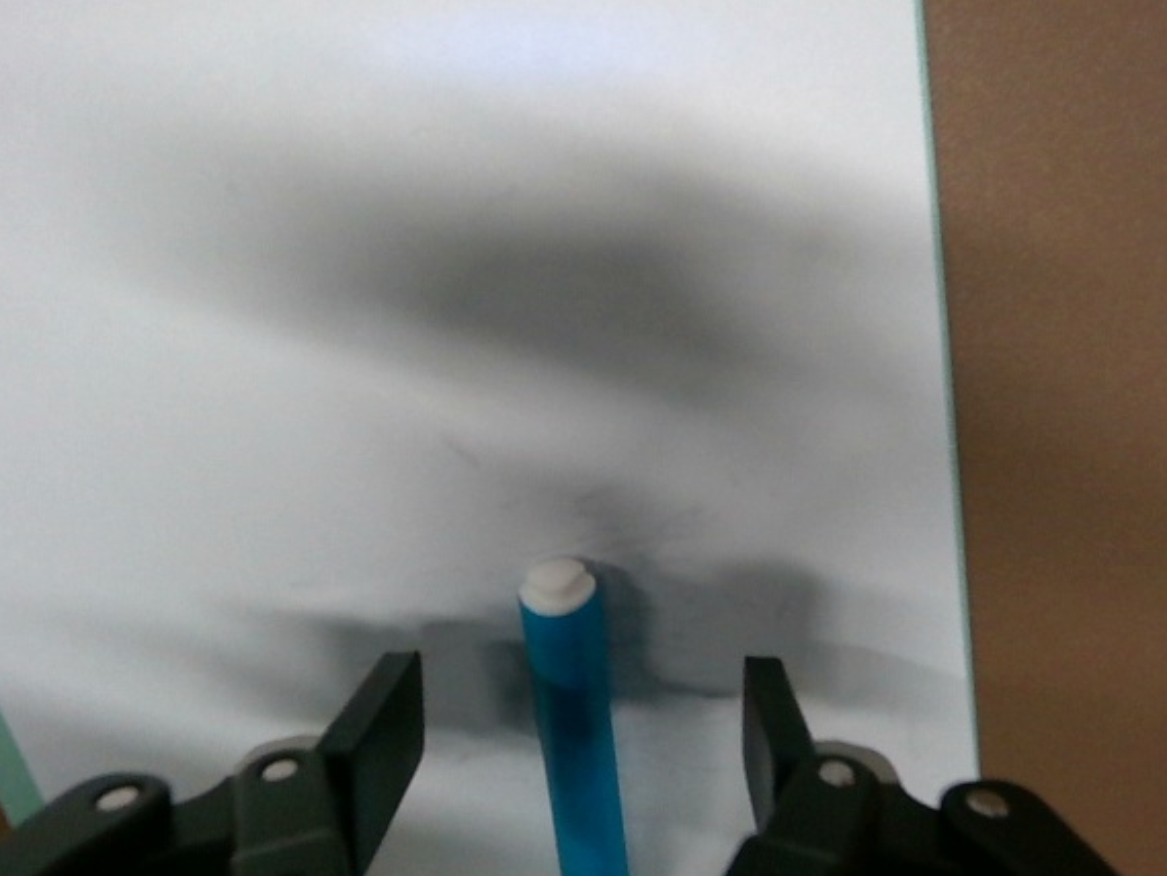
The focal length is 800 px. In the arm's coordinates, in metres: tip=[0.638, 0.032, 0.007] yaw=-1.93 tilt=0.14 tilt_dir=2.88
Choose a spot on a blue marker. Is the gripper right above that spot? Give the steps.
Blue marker: pixel (575, 731)
Going straight down, the gripper lands at: (588, 694)
Gap right in the image ≈ -0.002 m
Gap up in the image ≈ -0.006 m
Image right, in the arm's axes = (cos(yaw), sin(yaw)) = (cos(-1.93), sin(-1.93)) = (-0.352, -0.936)
Image up, in the arm's axes = (-sin(yaw), cos(yaw)) = (0.936, -0.352)
Move = gap right × image right + gap up × image up = -0.002 × (-0.352, -0.936) + (-0.006) × (0.936, -0.352) = (-0.005, 0.004) m
Goal = tip + move = (0.638, 0.032) + (-0.005, 0.004) = (0.633, 0.036) m
Distance to move = √((-0.005)² + 0.004²) = 0.006 m
Lined up (within 0.02 m)? 0.006 < 0.02, so yes
